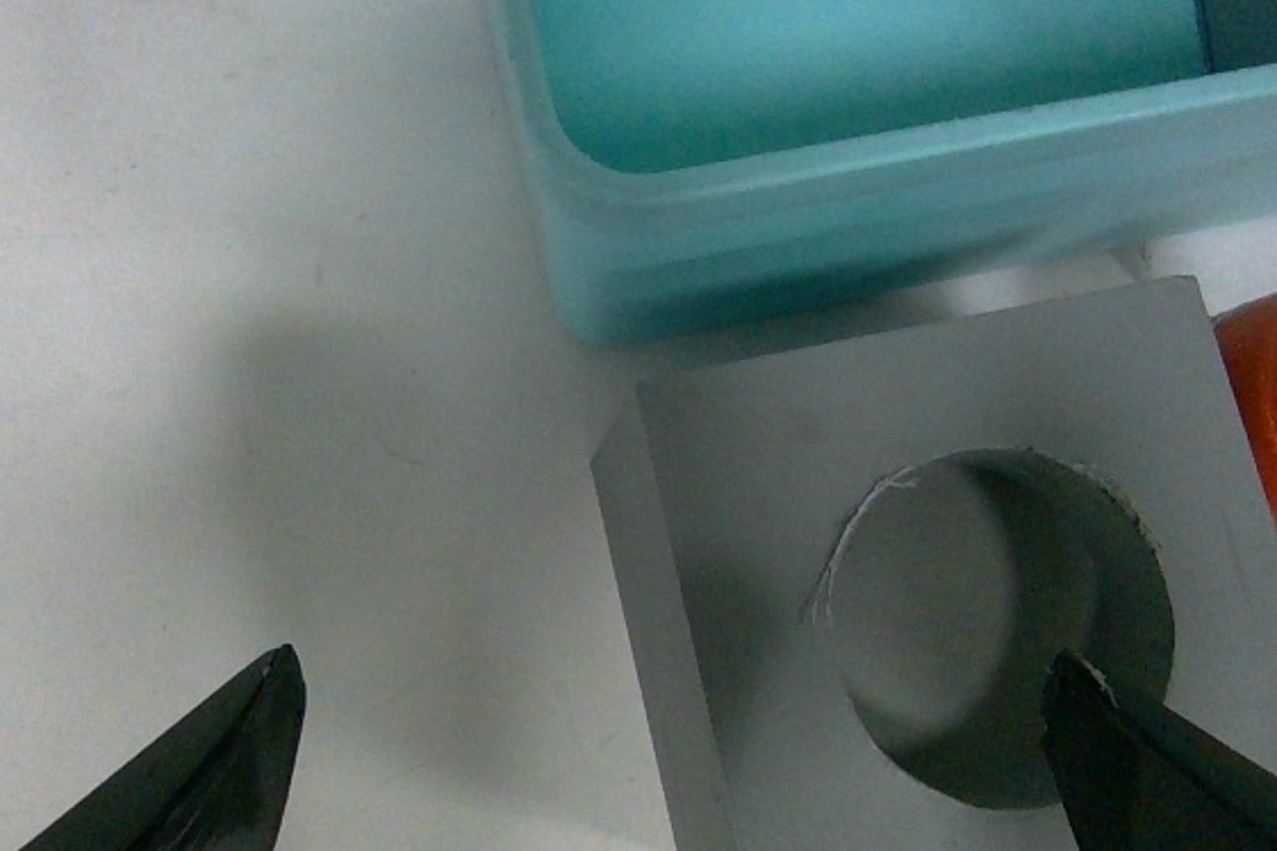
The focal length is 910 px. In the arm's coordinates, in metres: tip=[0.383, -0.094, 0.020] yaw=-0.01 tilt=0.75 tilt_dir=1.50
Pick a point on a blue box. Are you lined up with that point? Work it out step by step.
Blue box: pixel (822, 178)
Spot straight below the gripper: (577, 662)
Offset right in the picture ≈ 0.020 m
Offset up in the picture ≈ 0.058 m
Picture right, in the arm's axes = (cos(yaw), sin(yaw)) = (cos(-0.01), sin(-0.01)) = (1.000, -0.010)
Picture up, in the arm's axes = (-sin(yaw), cos(yaw)) = (0.010, 1.000)
Move = offset right × picture right + offset up × picture up = 0.020 × (1.000, -0.010) + 0.058 × (0.010, 1.000) = (0.021, 0.058) m
Target = tip + move = (0.383, -0.094) + (0.021, 0.058) = (0.404, -0.036) m
Length of the move = √(0.021² + 0.058²) = 0.062 m
Lined up (within 0.02 m)? 0.062 ≥ 0.02, so no
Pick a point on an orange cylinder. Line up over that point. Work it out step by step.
Orange cylinder: pixel (1262, 394)
Spot straight below the gripper: (577, 662)
Offset right in the picture ≈ 0.098 m
Offset up in the picture ≈ 0.041 m
Picture right, in the arm's axes = (cos(yaw), sin(yaw)) = (cos(-0.01), sin(-0.01)) = (1.000, -0.010)
Picture up, in the arm's axes = (-sin(yaw), cos(yaw)) = (0.010, 1.000)
Move = offset right × picture right + offset up × picture up = 0.098 × (1.000, -0.010) + 0.041 × (0.010, 1.000) = (0.098, 0.040) m
Target = tip + move = (0.383, -0.094) + (0.098, 0.040) = (0.481, -0.054) m
Length of the move = √(0.098² + 0.040²) = 0.106 m
Lined up before moving (within 0.02 m)? 0.106 ≥ 0.02, so no
